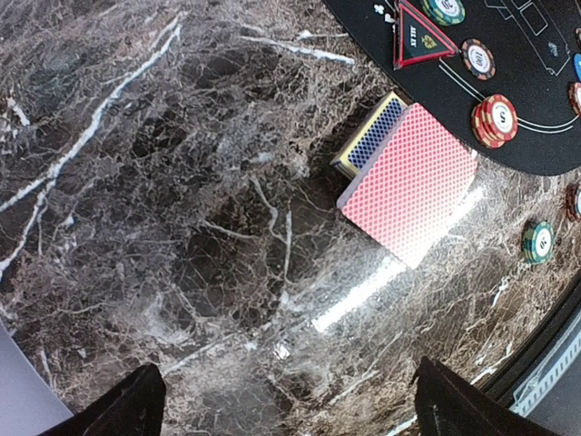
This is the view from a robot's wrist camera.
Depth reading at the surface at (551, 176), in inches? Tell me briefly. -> The surface at (551, 176) is at a depth of 9.2 inches.
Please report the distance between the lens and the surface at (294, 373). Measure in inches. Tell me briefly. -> The surface at (294, 373) is at a depth of 8.5 inches.
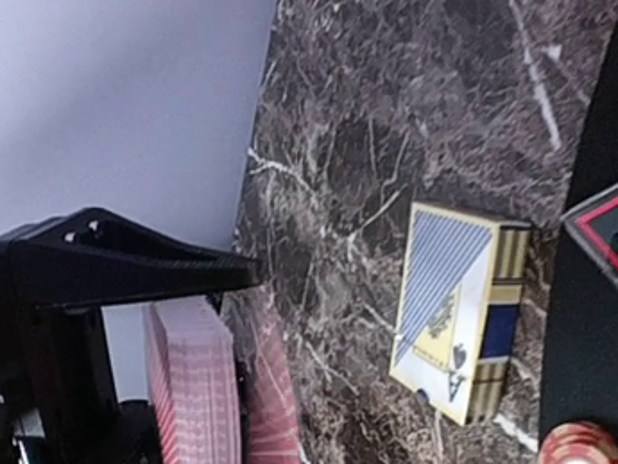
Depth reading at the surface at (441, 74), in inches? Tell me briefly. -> The surface at (441, 74) is at a depth of 12.3 inches.
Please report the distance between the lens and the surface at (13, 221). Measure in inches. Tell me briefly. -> The surface at (13, 221) is at a depth of 22.5 inches.
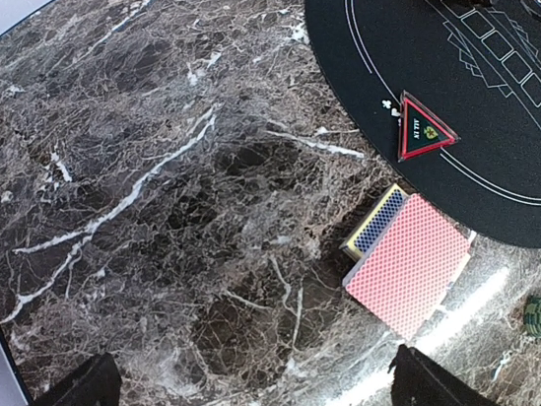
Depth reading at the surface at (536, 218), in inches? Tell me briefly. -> The surface at (536, 218) is at a depth of 10.6 inches.
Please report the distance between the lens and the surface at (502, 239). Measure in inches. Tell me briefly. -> The surface at (502, 239) is at a depth of 10.4 inches.
